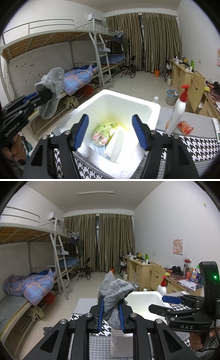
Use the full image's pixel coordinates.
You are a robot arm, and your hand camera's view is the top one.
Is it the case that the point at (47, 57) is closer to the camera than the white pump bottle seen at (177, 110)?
No
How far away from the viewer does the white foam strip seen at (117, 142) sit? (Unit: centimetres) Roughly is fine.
Approx. 21 cm
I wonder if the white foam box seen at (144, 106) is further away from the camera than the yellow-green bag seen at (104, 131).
No
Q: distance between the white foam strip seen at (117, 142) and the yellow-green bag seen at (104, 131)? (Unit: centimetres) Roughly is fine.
Approx. 5 cm
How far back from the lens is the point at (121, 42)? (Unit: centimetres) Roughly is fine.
Approx. 272 cm
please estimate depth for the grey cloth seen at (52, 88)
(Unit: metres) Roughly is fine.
Approx. 0.11 m
